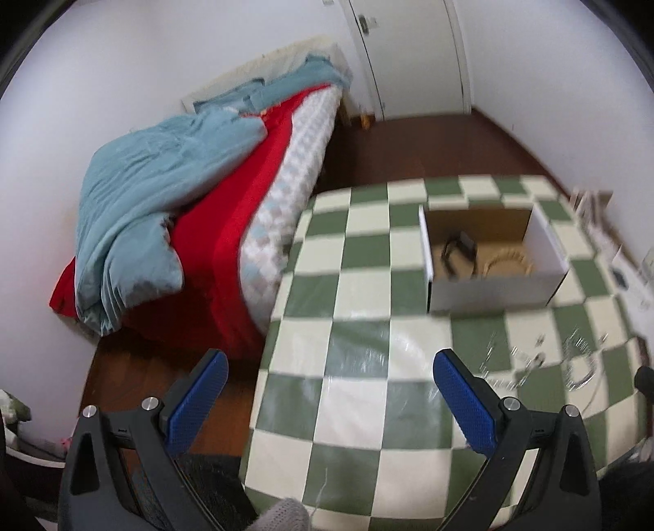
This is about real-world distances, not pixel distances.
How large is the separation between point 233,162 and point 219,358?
2.318ft

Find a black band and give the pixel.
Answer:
[460,255]

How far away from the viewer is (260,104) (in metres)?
1.48

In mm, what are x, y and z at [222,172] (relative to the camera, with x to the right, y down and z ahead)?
(-301, -297, 623)

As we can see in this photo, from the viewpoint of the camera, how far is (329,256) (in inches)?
15.89

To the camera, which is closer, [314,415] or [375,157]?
[314,415]

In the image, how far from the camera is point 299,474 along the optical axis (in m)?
0.21

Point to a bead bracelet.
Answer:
(507, 262)

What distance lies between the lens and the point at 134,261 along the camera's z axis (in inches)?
15.29

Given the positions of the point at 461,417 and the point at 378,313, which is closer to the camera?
the point at 461,417

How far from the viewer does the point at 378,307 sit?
12.67 inches

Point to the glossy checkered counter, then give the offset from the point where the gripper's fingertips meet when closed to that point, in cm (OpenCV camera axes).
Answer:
(360, 392), offset (3.5, 9.5, 12.9)

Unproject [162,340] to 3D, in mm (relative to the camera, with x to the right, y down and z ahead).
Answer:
(-527, 199, 652)

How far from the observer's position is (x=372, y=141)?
1664 millimetres

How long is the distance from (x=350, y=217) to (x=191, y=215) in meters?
0.39

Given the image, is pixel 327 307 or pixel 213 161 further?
pixel 213 161

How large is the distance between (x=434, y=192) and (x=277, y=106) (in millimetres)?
1374

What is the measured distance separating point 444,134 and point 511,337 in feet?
5.96

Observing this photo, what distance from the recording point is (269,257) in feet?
1.46

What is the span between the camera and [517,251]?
30.1 cm

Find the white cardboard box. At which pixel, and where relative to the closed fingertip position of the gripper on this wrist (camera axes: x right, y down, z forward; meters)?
[495,286], offset (0.182, -0.025, 0.100)
